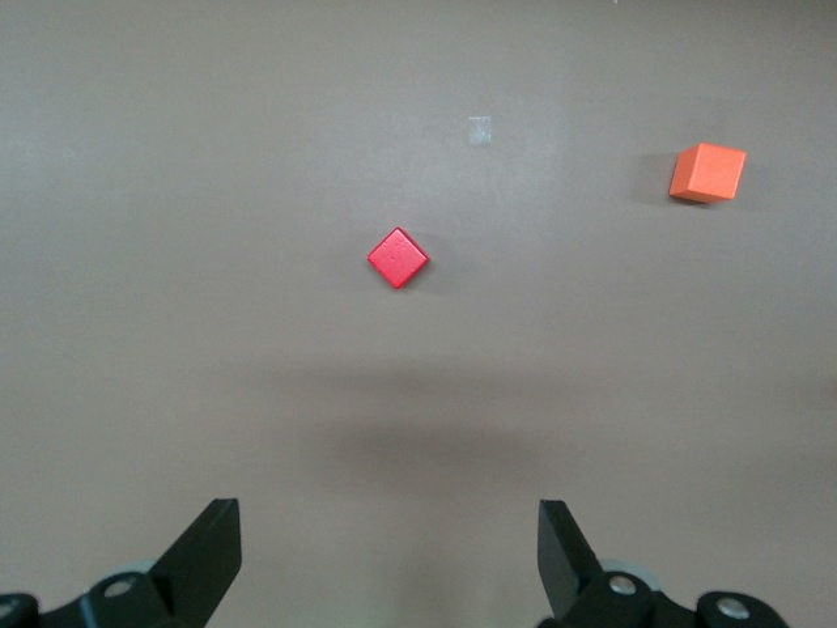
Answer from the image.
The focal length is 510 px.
The camera is separated from the red block seen at 396,258 by 54.3 centimeters.
